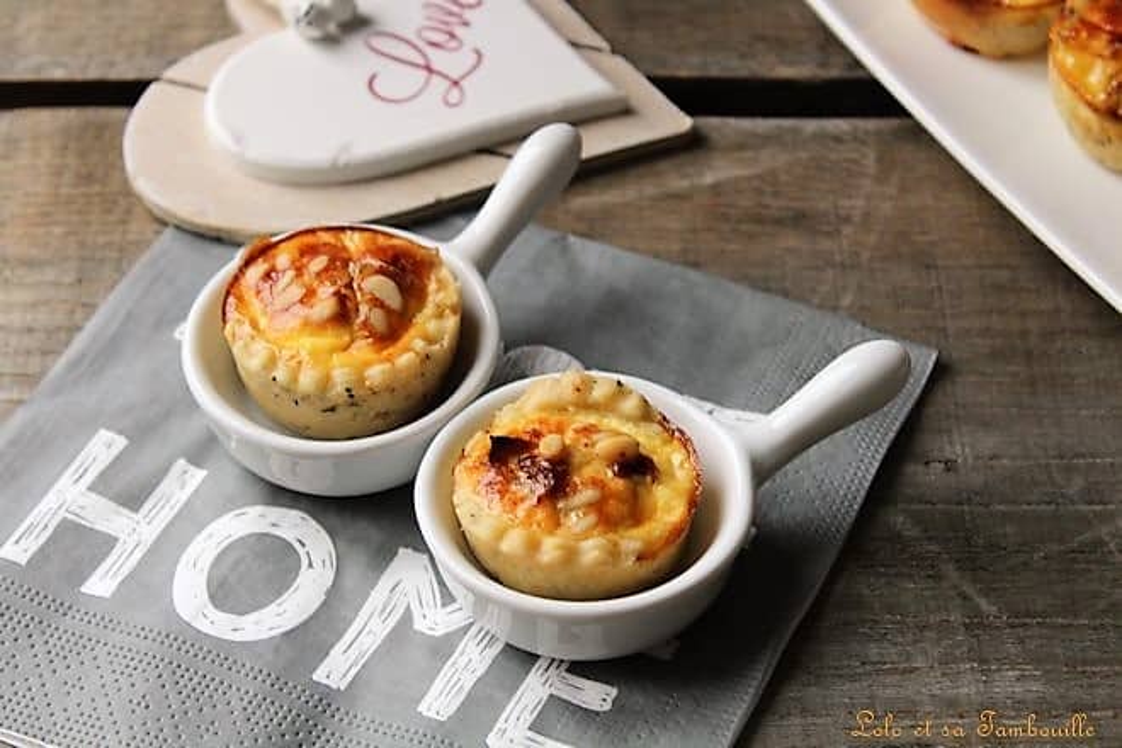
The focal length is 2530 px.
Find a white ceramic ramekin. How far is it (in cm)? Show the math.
Pixel: (709, 527)
Edges: (458, 599), (906, 378)
Apparent size = √((906 - 458)² + (599 - 378)²) = 500 px
True size ≈ 12.2 cm
Depth = focal length · true size / apparent size = 2530 · 12.2 / 500 = 61.7 cm
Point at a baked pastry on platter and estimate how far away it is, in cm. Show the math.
Pixel: (578, 490)
Edges: (453, 497), (701, 483)
Apparent size = √((701 - 453)² + (497 - 483)²) = 248 px
True size ≈ 5.9 cm
Depth = focal length · true size / apparent size = 2530 · 5.9 / 248 = 60.2 cm
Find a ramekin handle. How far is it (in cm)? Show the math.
Pixel: (825, 405)
Edges: (748, 456), (906, 352)
Apparent size = √((906 - 748)² + (456 - 352)²) = 189 px
True size ≈ 4.8 cm
Depth = focal length · true size / apparent size = 2530 · 4.8 / 189 = 64.3 cm
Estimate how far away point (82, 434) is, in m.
0.681
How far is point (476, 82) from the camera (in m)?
0.799
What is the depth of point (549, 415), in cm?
62.6
